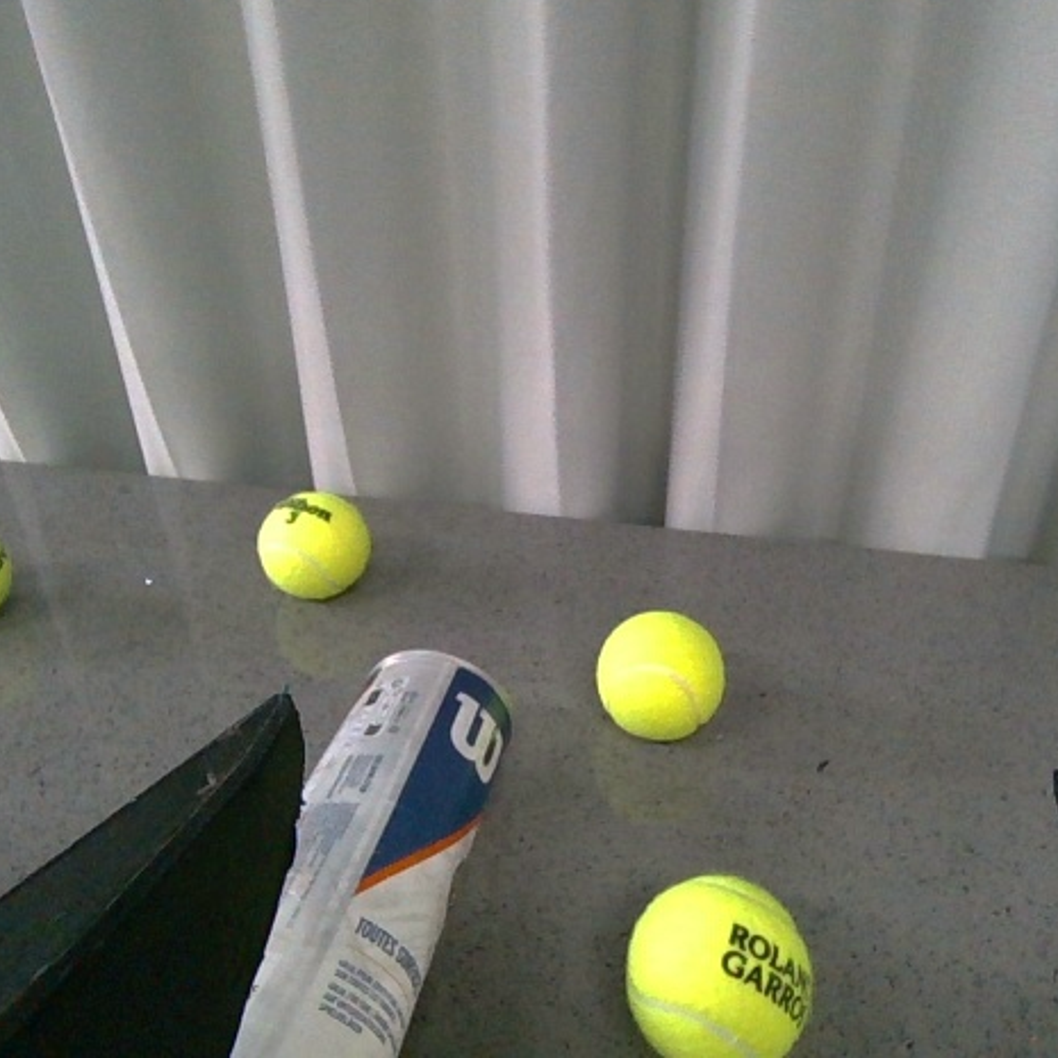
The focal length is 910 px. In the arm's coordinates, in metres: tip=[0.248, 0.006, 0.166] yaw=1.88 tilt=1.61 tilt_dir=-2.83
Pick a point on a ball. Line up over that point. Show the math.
Ball: pixel (720, 972)
Going straight down, the gripper lands: below the picture
Gap right in the picture ≈ 0.033 m
Gap up in the picture ≈ 0.128 m
Picture right, in the arm's axes = (cos(yaw), sin(yaw)) = (cos(1.88), sin(1.88)) = (-0.304, 0.953)
Picture up, in the arm's axes = (-sin(yaw), cos(yaw)) = (-0.953, -0.304)
Move = gap right · picture right + gap up · picture up = 0.033 · (-0.304, 0.953) + 0.128 · (-0.953, -0.304) = (-0.132, -0.007) m
New position = tip + move = (0.248, 0.006) + (-0.132, -0.007) = (0.116, -0.001) m
Distance to move = √((-0.132)² + (-0.007)²) = 0.132 m
Lined up to begin with (within 0.02 m)? 0.132 ≥ 0.02, so no
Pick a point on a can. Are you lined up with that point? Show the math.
Can: pixel (397, 790)
Going straight down, the gripper lands: below the picture
Gap right in the picture ≈ -0.088 m
Gap up in the picture ≈ 0.181 m
Picture right, in the arm's axes = (cos(yaw), sin(yaw)) = (cos(1.88), sin(1.88)) = (-0.304, 0.953)
Picture up, in the arm's axes = (-sin(yaw), cos(yaw)) = (-0.953, -0.304)
Move = gap right · picture right + gap up · picture up = -0.088 · (-0.304, 0.953) + 0.181 · (-0.953, -0.304) = (-0.146, -0.139) m
New position = tip + move = (0.248, 0.006) + (-0.146, -0.139) = (0.102, -0.133) m
Distance to move = √((-0.146)² + (-0.139)²) = 0.202 m
Lined up (within 0.02 m)? 0.202 ≥ 0.02, so no
